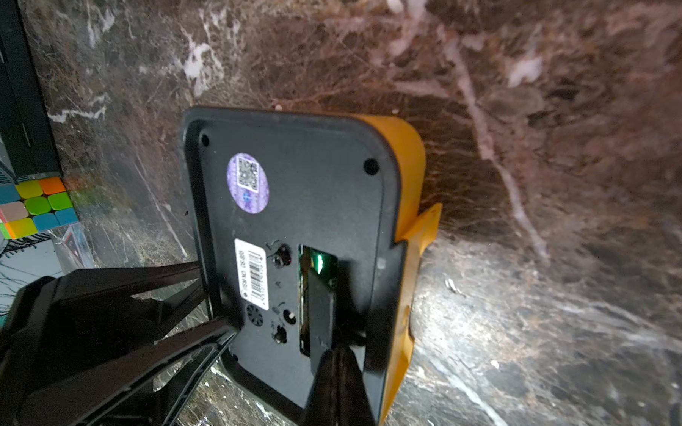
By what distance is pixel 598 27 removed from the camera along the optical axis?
0.240ft

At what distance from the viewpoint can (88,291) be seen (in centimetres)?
13.0

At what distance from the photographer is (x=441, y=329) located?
0.406 ft

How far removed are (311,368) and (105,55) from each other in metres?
0.248

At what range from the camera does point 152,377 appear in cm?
11.3

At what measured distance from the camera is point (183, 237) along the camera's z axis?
0.209 meters

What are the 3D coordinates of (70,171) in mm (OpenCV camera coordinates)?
(-308, -45, 282)

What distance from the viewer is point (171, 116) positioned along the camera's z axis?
0.170m

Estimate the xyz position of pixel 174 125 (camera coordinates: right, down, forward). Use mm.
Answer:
(-114, -56, 172)

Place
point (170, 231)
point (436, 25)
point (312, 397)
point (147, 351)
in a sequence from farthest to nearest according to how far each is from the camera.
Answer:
point (170, 231), point (147, 351), point (436, 25), point (312, 397)

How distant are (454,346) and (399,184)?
93mm

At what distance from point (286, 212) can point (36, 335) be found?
133 millimetres

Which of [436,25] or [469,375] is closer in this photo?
[436,25]

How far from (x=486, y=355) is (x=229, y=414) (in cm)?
28.5

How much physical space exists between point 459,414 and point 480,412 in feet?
0.037

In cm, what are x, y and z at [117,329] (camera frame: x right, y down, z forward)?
(-13.4, 6.5, 14.8)

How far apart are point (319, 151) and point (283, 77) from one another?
0.060 meters

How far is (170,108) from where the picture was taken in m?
0.169

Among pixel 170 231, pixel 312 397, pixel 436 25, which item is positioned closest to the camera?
pixel 312 397

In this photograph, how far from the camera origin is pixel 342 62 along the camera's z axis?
0.355ft

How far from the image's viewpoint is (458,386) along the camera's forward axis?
12.9 centimetres

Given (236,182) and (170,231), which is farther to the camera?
(170,231)
